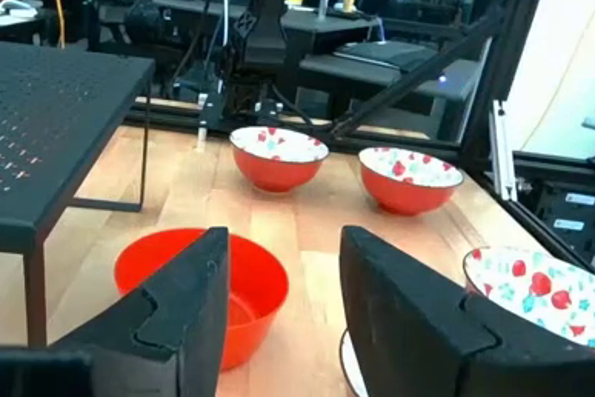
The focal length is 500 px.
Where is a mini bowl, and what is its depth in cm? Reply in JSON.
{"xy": [277, 165], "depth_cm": 55.5}
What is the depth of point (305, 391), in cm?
31.2
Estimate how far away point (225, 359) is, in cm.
30.7
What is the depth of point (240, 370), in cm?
32.2
